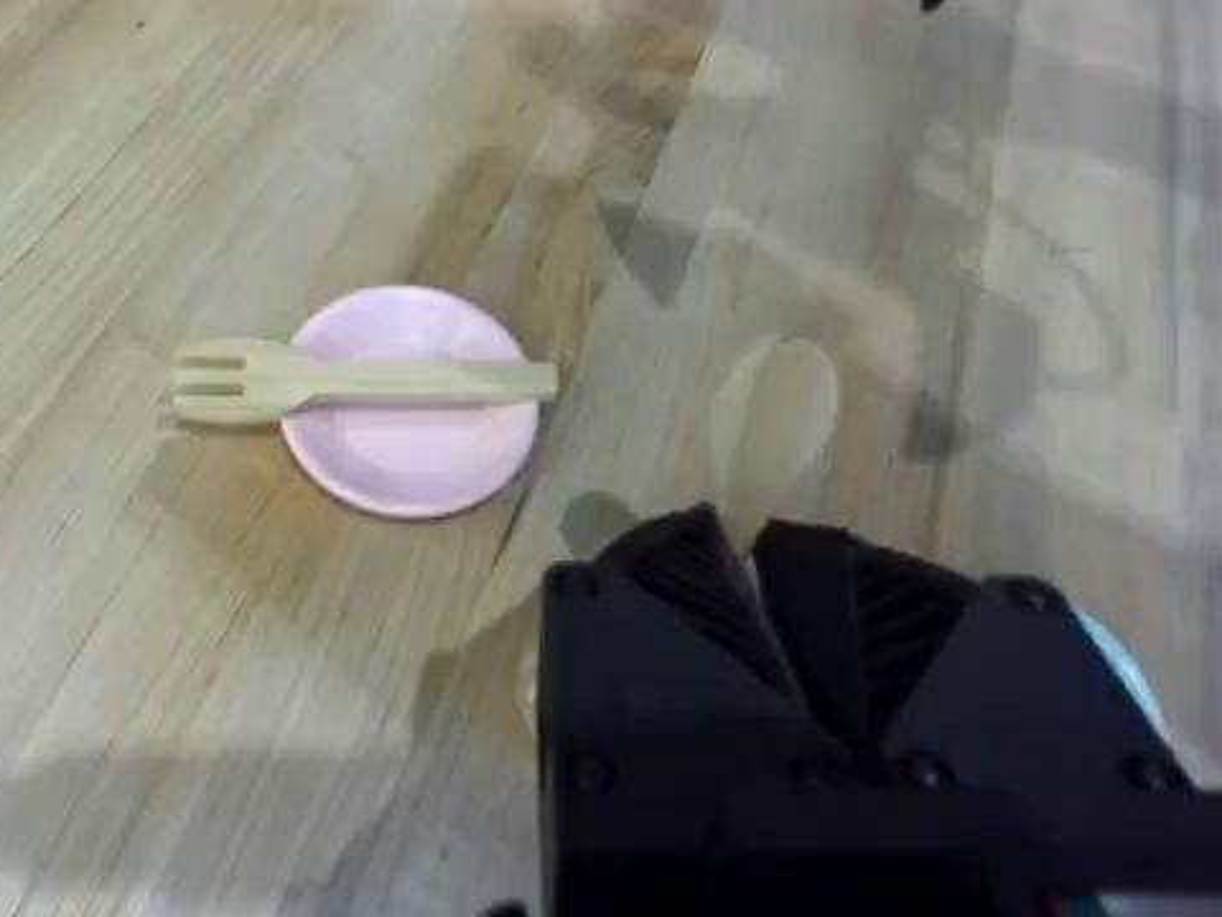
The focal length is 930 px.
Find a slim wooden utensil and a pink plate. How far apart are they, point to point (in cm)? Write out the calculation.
Slim wooden utensil: pixel (362, 383), depth ≈ 27.4 cm
Pink plate: pixel (406, 447), depth ≈ 28.2 cm
Gap in the image plane ≈ 2.2 cm
Depth gap = 28.2 - 27.4 = 0.8 cm
Total distance = sqrt(gap in the image plane^2 + depth gap^2) = sqrt(2.2^2 + 0.8^2) = 2.3 cm
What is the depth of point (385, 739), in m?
0.250
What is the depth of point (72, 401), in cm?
27.1
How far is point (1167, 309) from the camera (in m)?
0.390
